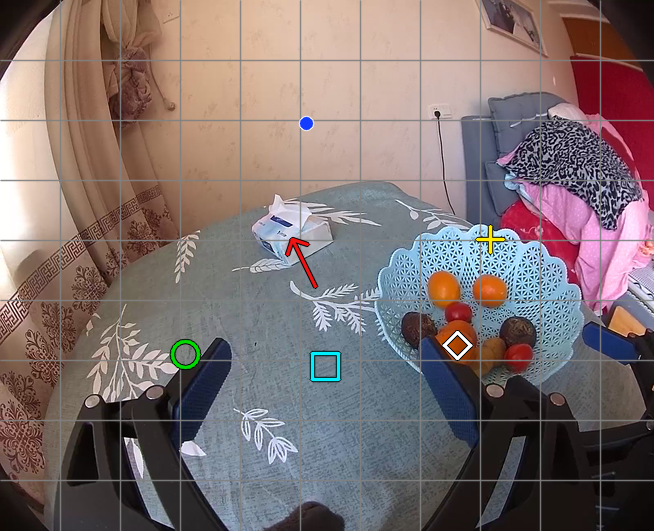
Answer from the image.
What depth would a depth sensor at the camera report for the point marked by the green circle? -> around 27.9 centimeters
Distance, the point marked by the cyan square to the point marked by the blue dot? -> around 111.0 centimeters
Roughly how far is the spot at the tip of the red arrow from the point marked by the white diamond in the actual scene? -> around 28.2 centimeters
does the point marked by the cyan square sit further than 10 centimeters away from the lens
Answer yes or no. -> yes
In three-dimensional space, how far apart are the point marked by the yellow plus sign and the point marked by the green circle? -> around 41.4 centimeters
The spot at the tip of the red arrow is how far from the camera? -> around 37.9 centimeters
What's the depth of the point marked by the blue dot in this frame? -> around 102.7 centimeters
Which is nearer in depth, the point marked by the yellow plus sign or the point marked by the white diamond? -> the point marked by the white diamond
